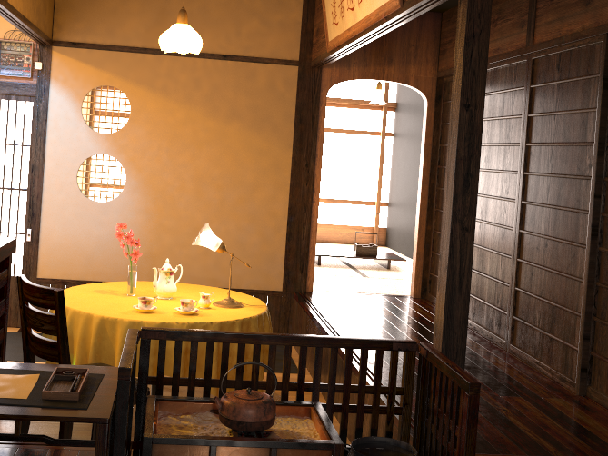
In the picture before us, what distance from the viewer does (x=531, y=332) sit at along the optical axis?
17.3 ft

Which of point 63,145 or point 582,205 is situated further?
point 63,145

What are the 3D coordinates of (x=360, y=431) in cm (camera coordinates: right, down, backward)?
(22, 81, -332)

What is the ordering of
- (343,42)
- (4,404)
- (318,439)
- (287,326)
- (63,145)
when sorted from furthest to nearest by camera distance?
(287,326) → (63,145) → (343,42) → (318,439) → (4,404)

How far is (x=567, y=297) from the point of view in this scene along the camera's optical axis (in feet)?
15.8

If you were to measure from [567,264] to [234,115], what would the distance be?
328 cm

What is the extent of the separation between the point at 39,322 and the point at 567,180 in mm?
3098

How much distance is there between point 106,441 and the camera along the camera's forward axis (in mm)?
2587

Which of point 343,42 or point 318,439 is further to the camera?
point 343,42

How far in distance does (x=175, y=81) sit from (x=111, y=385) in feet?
14.4

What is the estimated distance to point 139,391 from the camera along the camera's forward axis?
3155 mm

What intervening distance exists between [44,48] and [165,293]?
289 centimetres

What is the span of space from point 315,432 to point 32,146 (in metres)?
4.78

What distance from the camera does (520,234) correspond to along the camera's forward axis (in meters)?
5.46

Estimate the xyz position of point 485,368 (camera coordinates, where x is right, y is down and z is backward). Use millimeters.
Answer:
(1101, 848, -5067)

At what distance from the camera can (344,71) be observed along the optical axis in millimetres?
7121

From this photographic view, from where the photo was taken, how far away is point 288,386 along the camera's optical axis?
3260mm

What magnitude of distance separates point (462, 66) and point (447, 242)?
722 millimetres

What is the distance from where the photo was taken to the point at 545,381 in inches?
192

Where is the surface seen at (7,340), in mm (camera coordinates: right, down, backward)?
(-2384, 904, -6440)

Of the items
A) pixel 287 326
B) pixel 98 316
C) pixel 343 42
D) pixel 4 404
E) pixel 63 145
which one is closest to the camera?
pixel 4 404

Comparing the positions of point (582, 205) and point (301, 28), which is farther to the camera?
point (301, 28)

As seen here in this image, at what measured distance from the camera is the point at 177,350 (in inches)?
125
